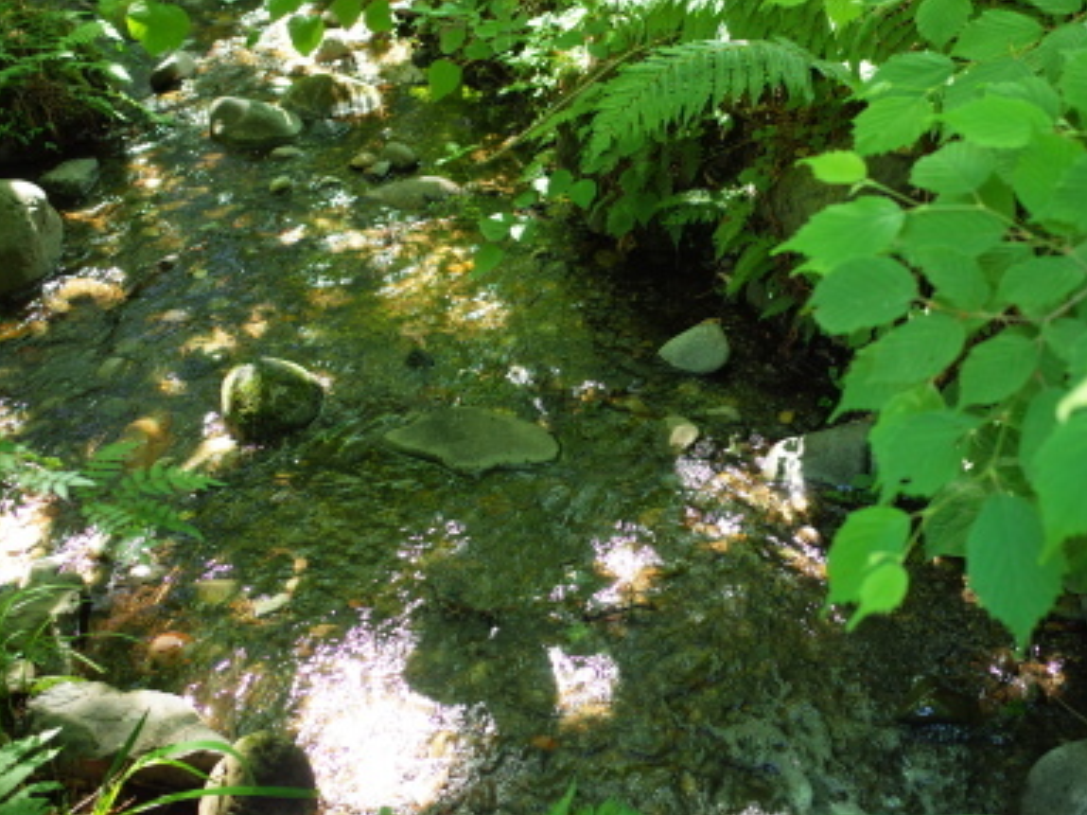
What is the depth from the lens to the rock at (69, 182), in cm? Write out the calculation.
Opposite edges: (37, 181), (99, 181)
True size across the view ≈ 28.6 cm
Size in the image = 99 - 37 = 62 px
Focal length ≈ 1060 px
Depth = focal length * true size / size in the image = 1060 * 28.6 / 62 = 489.0 cm
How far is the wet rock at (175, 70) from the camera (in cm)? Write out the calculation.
Opposite edges: (152, 90), (192, 55)
True size across the view ≈ 29.1 cm
Size in the image = sqrt((192 - 152)^2 + (90 - 55)^2) = 53 px
Depth = focal length * true size / size in the image = 1060 * 29.1 / 53 = 582.0 cm
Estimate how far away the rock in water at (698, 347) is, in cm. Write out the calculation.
Opposite edges: (661, 360), (722, 326)
True size across the view ≈ 24.3 cm
Size in the image = sqrt((722 - 661)^2 + (360 - 326)^2) = 70 px
Depth = focal length * true size / size in the image = 1060 * 24.3 / 70 = 368.0 cm
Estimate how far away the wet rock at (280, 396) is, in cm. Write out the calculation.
Opposite edges: (219, 397), (326, 397)
True size across the view ≈ 34.2 cm
Size in the image = 326 - 219 = 107 px
Depth = focal length * true size / size in the image = 1060 * 34.2 / 107 = 338.8 cm
